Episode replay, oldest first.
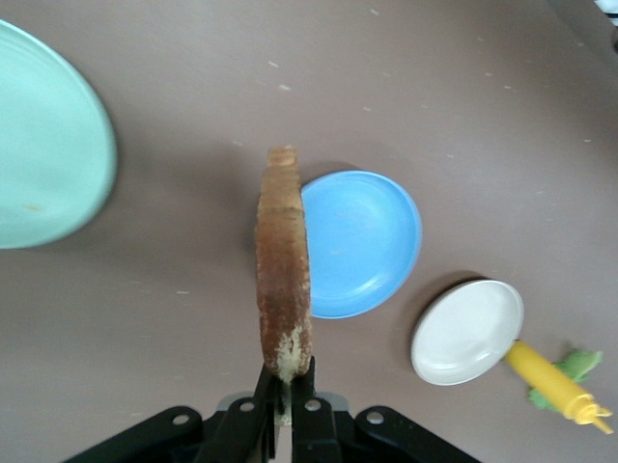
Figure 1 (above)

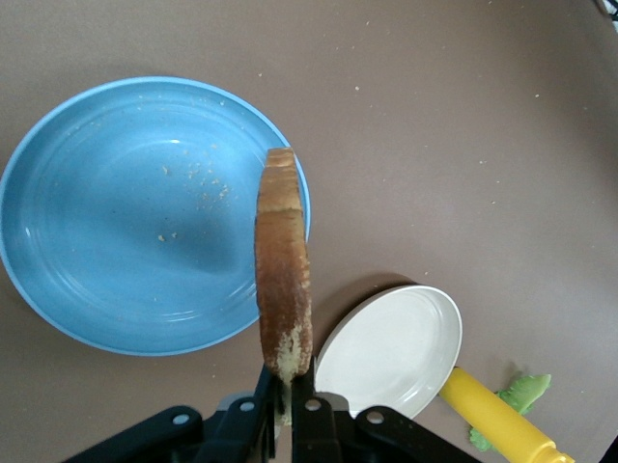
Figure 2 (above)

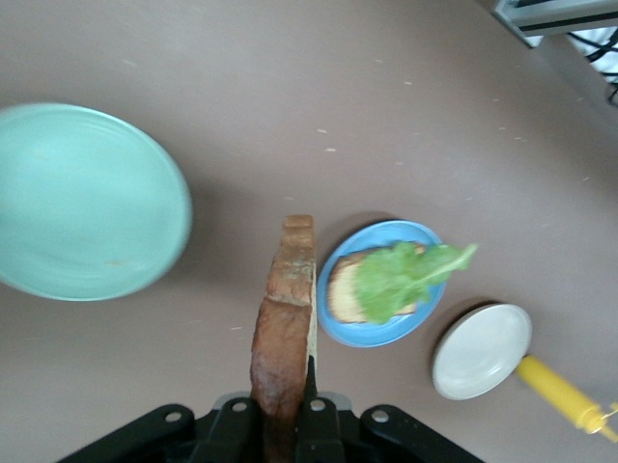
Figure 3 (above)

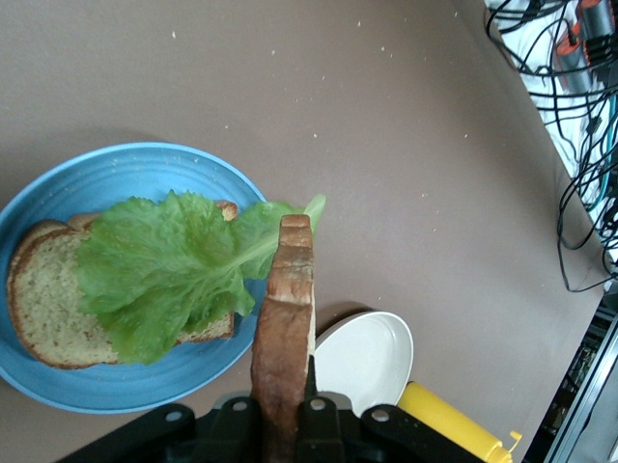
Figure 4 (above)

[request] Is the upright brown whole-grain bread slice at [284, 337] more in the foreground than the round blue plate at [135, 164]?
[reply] Yes
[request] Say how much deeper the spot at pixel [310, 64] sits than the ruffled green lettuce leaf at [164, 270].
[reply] Around 8.3 centimeters
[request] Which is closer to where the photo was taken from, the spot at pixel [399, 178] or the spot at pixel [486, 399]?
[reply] The spot at pixel [399, 178]
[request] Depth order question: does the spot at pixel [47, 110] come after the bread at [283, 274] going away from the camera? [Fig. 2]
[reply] Yes
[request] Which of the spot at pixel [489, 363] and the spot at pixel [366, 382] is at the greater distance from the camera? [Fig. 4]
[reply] The spot at pixel [489, 363]
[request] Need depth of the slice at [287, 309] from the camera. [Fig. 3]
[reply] Around 13.5 centimeters
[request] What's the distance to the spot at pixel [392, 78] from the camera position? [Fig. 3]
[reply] Around 44.3 centimeters
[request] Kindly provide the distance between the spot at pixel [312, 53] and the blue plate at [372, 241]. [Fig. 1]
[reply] Around 23.8 centimeters
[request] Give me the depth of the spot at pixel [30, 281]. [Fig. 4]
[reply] Around 21.7 centimeters
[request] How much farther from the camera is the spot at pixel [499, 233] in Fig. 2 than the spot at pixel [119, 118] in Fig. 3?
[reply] 10.0 centimeters
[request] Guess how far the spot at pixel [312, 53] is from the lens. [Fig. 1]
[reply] Around 39.0 centimeters
